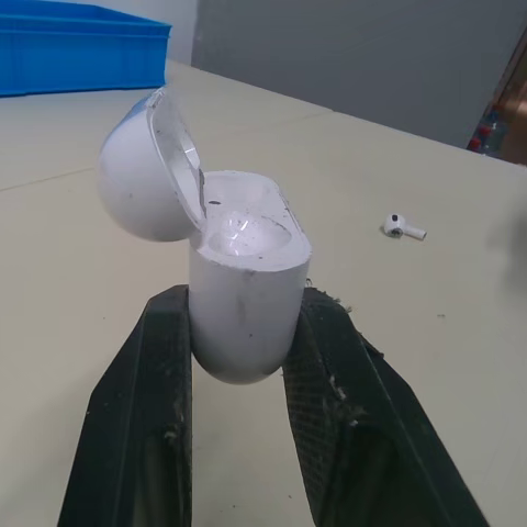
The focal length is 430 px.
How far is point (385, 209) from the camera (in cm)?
33.9
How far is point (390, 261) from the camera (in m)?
0.274
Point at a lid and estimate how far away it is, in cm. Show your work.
Position in the image: (149, 175)
Edges: (121, 121), (182, 238)
Size in the image = √((182 - 121)² + (238 - 121)²) = 132 px
Real size ≈ 2.1 cm
Depth = focal length × real size / size in the image = 430 × 2.1 / 132 = 6.8 cm
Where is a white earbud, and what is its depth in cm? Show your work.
Position in the image: (395, 225)
Edges: (385, 221), (423, 240)
Size in the image = √((423 - 385)² + (240 - 221)²) = 42 px
Real size ≈ 3.1 cm
Depth = focal length × real size / size in the image = 430 × 3.1 / 42 = 31.7 cm
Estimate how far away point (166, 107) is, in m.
0.074
